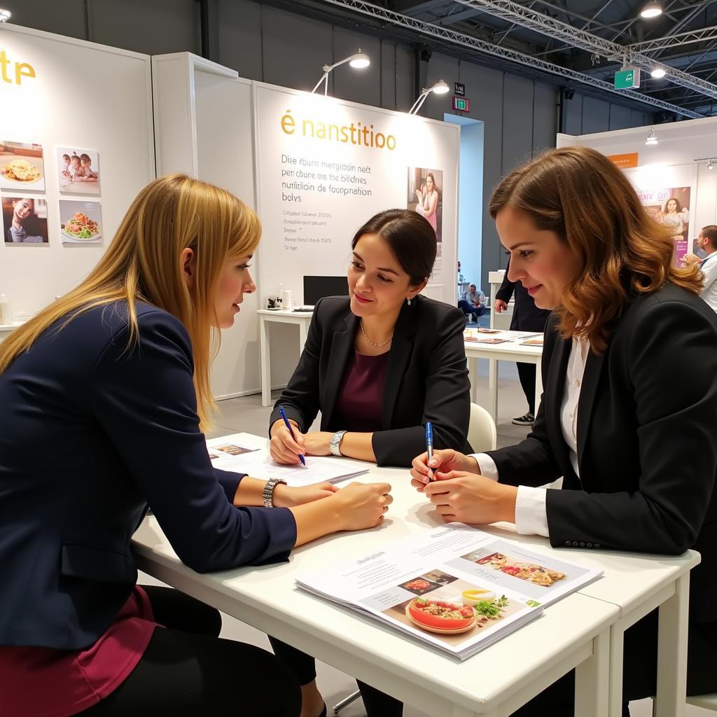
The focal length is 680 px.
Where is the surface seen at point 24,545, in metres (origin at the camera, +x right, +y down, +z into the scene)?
(-0.50, 0.28, 1.03)

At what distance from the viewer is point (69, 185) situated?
523cm

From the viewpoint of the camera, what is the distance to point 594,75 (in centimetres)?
1211

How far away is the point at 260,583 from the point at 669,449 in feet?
2.37

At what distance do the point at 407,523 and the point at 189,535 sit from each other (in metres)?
0.45

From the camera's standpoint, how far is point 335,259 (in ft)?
23.5

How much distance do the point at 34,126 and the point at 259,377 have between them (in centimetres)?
288

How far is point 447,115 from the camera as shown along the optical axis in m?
10.3

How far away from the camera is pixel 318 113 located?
685cm

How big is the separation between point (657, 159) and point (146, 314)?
30.1 feet

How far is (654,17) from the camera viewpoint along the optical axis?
9.87 metres

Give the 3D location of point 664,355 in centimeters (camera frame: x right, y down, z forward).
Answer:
(53, -1, 117)

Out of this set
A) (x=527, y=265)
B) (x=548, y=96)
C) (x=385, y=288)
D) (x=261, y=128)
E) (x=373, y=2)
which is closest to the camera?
(x=527, y=265)

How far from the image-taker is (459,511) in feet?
4.33

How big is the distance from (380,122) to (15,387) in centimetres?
694

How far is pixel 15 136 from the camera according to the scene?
4910mm

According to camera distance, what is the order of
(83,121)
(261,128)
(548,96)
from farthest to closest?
1. (548,96)
2. (261,128)
3. (83,121)

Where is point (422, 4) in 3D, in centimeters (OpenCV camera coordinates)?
(80, -441, 848)

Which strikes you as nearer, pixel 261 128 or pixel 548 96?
pixel 261 128

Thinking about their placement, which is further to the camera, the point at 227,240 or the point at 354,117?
the point at 354,117

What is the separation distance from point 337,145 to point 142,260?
6183 mm

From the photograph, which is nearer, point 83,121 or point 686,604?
point 686,604

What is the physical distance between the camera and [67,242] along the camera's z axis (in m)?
5.25
